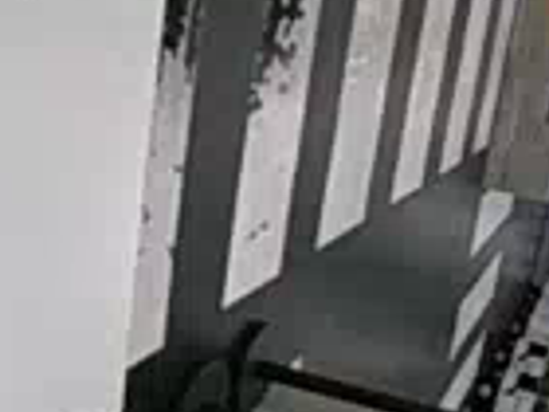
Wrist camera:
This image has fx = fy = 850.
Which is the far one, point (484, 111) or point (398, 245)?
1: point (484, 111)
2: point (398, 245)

1

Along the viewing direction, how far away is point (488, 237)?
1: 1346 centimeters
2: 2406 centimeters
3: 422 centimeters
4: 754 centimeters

4

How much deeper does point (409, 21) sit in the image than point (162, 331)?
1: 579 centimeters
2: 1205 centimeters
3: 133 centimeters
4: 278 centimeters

3

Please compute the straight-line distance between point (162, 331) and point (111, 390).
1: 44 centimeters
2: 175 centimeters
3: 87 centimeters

2

